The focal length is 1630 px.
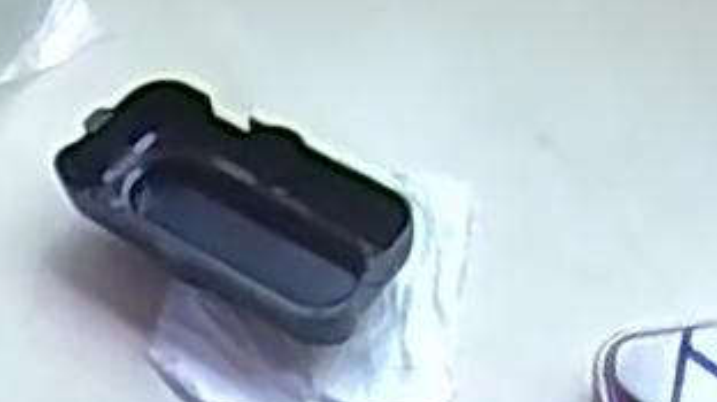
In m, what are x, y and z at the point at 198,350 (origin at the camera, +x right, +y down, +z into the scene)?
(-0.046, 0.043, 0.481)

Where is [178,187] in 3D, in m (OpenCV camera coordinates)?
(-0.056, -0.004, 0.512)

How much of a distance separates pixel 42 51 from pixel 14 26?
1.3 centimetres

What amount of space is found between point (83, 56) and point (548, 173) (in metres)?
0.169

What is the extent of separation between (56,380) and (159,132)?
0.085 meters

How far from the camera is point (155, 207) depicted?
0.512m

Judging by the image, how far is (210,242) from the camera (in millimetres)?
502

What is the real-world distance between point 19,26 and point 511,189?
7.21 inches

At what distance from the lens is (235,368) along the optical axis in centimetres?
47.4

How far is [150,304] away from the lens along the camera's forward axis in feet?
1.618

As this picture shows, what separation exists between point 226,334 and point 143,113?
8.1cm

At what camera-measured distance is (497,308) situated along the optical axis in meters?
0.488

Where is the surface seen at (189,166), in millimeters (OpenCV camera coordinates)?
(-52, -11, 512)

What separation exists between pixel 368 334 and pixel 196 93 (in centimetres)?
9.8

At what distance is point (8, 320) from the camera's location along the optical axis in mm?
498

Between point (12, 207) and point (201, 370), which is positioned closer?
point (201, 370)

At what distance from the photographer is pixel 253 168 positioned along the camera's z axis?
1.654 ft

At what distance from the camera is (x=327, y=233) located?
1.598ft

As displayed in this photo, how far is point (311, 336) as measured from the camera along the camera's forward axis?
0.475 m
